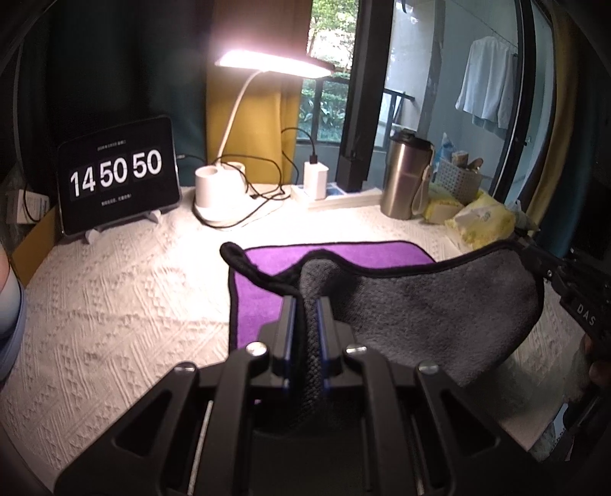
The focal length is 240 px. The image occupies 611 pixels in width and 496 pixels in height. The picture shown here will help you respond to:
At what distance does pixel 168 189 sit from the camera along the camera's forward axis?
35.9 centimetres

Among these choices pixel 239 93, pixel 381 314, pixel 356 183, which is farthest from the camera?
pixel 356 183

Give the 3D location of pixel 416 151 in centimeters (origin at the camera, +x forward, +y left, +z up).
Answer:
(34.9, -19.6, 16.6)

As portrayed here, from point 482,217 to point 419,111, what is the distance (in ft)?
6.902

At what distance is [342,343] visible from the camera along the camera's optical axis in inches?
3.39

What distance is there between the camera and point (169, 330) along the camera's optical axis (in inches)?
7.83

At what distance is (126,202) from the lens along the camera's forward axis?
0.316 metres

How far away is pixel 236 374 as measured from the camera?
6.5 cm

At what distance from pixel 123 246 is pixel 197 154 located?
228 mm

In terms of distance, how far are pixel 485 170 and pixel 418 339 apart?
96.11 inches

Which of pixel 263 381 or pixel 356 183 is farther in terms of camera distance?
pixel 356 183

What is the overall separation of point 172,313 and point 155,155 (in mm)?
291

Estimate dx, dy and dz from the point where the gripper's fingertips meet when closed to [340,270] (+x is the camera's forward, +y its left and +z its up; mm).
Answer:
(17, -24, 20)

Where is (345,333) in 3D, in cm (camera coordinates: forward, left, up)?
(9.3, -1.8, -3.6)

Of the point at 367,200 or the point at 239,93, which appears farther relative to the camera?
the point at 367,200

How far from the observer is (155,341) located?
0.604 ft

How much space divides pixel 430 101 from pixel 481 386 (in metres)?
2.457

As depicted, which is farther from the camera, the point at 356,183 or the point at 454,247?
the point at 356,183

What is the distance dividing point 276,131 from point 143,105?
0.271m

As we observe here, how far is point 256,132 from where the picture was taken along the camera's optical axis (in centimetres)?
37.0

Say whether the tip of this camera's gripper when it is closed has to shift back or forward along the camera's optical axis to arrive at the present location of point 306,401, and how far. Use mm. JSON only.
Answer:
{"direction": "back", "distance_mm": 38}

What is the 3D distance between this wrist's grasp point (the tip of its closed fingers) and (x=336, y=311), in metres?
0.020

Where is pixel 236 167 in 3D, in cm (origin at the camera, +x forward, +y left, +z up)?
(37.5, 11.5, 13.6)

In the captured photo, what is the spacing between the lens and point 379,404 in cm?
5.3

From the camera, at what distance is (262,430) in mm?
77

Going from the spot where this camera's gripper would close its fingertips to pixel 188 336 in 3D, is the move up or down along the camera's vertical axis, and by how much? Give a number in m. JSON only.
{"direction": "down", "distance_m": 0.053}

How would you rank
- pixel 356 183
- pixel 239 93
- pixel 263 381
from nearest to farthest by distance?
pixel 263 381
pixel 239 93
pixel 356 183
